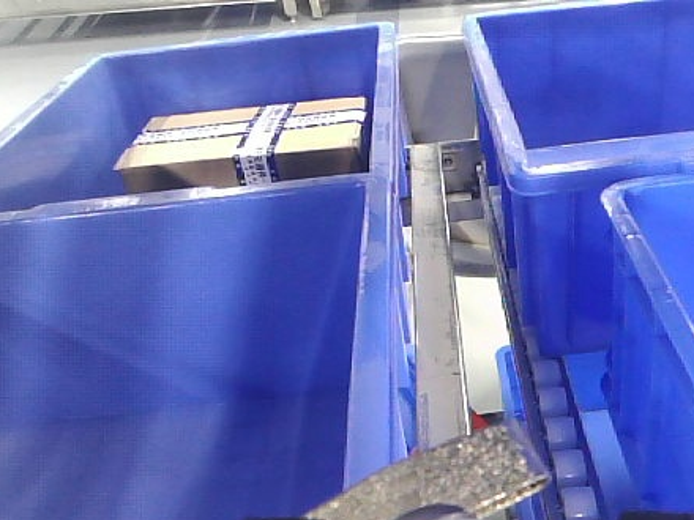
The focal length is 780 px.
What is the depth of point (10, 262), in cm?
50.8
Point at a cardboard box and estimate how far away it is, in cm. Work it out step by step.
Location: (289, 141)
Endpoints: (119, 160), (359, 134)
Span in the image = sqrt((359 - 119)**2 + (160 - 134)**2) = 241 px
Actual span ~ 23.9 cm
Distance from the camera = focal length * actual span / span in the image = 780 * 23.9 / 241 = 77.4 cm
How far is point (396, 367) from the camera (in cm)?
37.2
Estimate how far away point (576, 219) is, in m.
0.529
